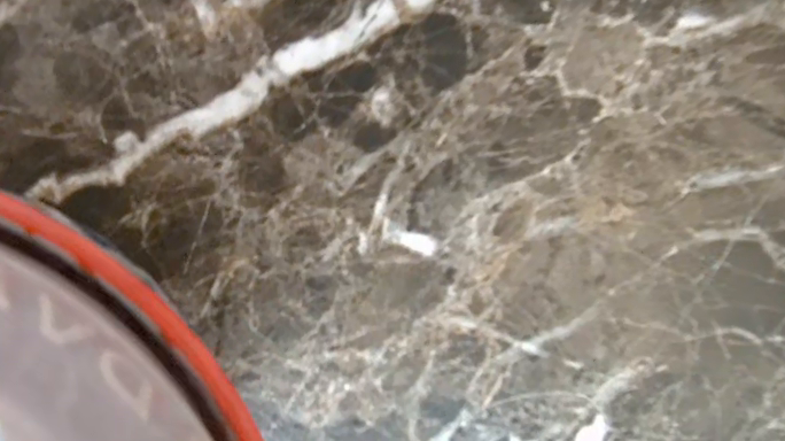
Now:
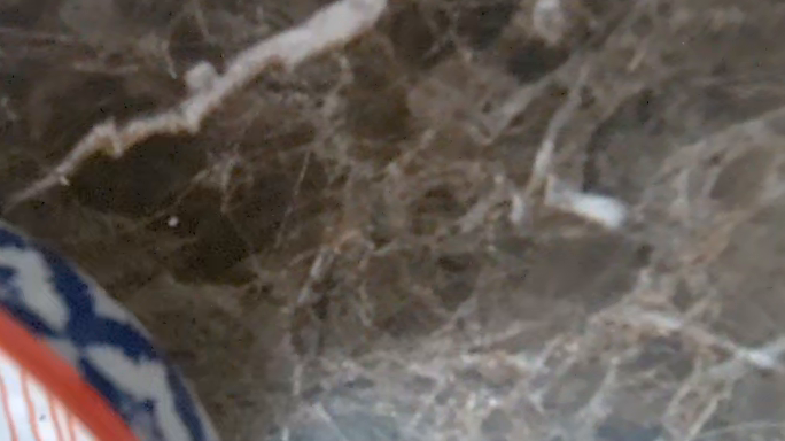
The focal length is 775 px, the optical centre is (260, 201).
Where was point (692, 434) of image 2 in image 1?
[486, 404]
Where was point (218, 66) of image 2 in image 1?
[140, 134]
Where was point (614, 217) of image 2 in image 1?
[429, 249]
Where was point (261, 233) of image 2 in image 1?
[172, 263]
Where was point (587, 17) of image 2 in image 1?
[408, 107]
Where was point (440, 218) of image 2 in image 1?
[307, 250]
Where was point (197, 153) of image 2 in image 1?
[123, 201]
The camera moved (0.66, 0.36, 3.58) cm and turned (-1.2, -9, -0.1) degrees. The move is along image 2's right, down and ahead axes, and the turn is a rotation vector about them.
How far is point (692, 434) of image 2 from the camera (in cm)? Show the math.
In image 1: (486, 404)
Lens distortion: small, but non-square pixels can throw off triangulation
Depth ≈ 11.4 cm
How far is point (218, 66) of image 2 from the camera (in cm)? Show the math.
In image 1: (140, 134)
Lens distortion: small
Corrected for the turn = (140, 134) rotated by (1.2, 9, 0.1) degrees = (263, 118)
Shift in y = 118 - 66 = 52 px
Pixels from centre = 118 - 201 = -83 px
Depth = (focal length · move down - pixels from centre · move ahead) / shift = (775 · 0.36 - (-83) · 3.58) / 52 = (279 - (-297.14)) / 52 = 576.14 / 52 = 11.1 cm
